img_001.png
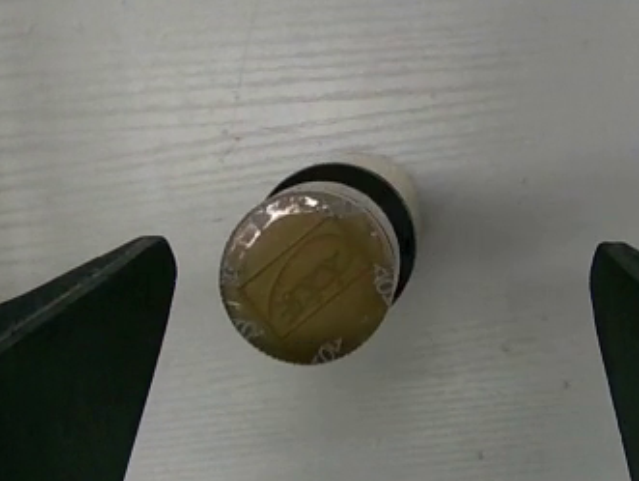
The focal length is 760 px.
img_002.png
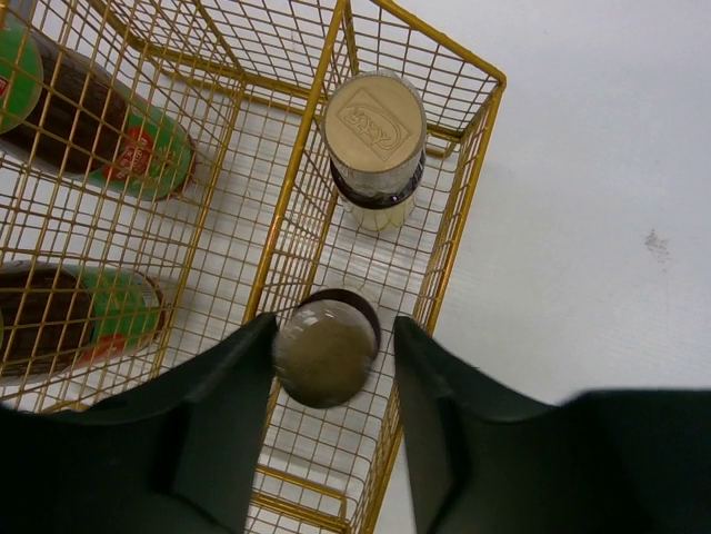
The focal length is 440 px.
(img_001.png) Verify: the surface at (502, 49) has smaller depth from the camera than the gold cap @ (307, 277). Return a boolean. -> false
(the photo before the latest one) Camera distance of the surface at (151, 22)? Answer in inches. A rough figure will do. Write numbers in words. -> eleven inches
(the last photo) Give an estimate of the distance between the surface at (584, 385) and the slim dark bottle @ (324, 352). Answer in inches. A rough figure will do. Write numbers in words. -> ten inches
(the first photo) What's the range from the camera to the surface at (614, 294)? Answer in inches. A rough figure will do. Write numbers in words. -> five inches
